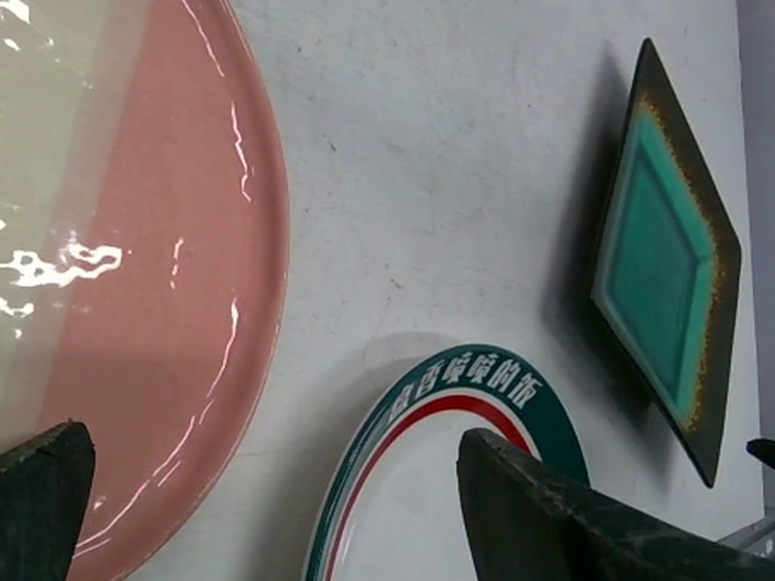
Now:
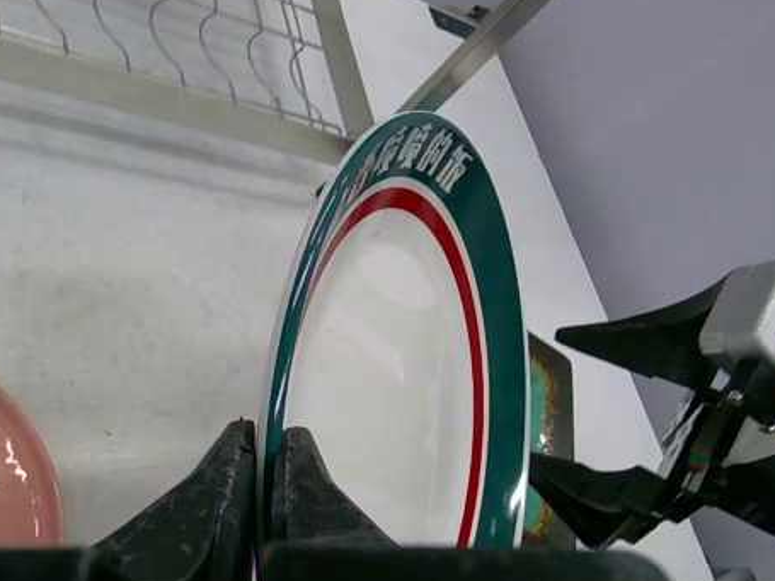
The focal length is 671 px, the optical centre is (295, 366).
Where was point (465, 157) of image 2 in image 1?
moved
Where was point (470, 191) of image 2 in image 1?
moved
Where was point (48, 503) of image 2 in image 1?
[263, 222]
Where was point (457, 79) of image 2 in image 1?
out of view
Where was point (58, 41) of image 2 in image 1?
out of view
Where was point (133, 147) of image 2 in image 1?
out of view
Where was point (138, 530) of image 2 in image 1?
on the gripper
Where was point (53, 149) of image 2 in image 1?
out of view
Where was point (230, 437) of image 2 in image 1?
on the gripper
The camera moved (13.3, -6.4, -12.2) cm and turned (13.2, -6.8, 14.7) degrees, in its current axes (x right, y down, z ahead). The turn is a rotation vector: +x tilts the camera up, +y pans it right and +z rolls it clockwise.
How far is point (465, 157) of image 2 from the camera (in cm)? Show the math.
In image 1: it moved, so can't triangulate
Depth ≈ 22.0 cm
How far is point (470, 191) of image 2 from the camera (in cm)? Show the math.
In image 1: it moved, so can't triangulate
Depth ≈ 23.3 cm
